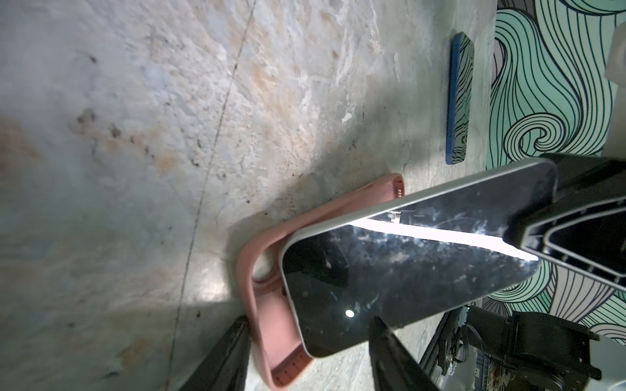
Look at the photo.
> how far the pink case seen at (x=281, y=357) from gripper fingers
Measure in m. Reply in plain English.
The fingertips are 0.033 metres from the pink case.
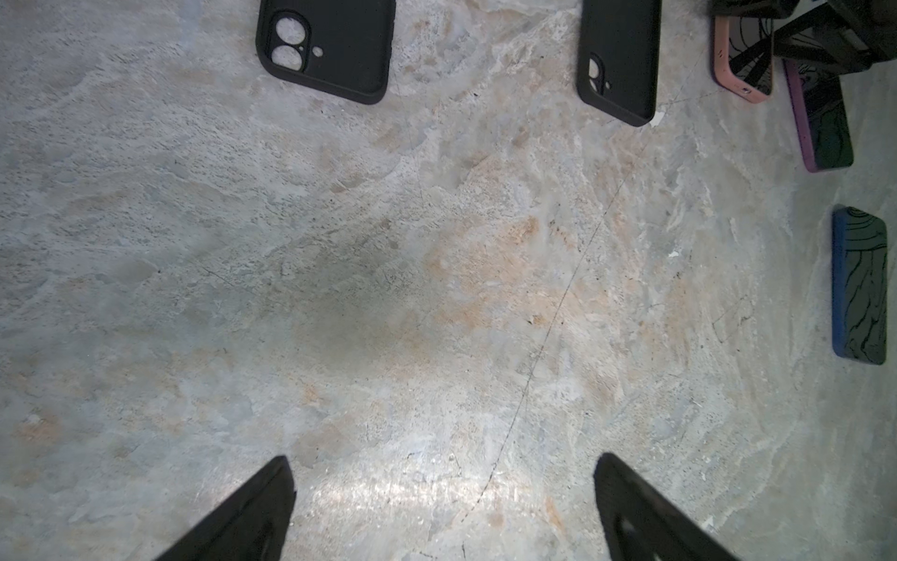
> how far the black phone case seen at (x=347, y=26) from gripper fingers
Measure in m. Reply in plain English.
The fingertips are 0.238 metres from the black phone case seen at (x=347, y=26).
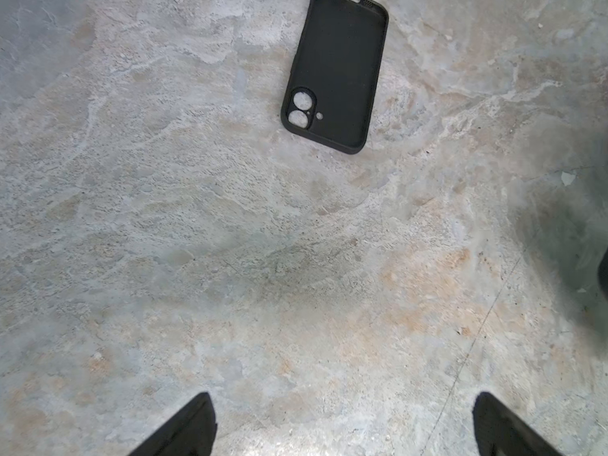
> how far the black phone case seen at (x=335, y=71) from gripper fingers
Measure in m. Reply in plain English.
The fingertips are 0.252 metres from the black phone case.
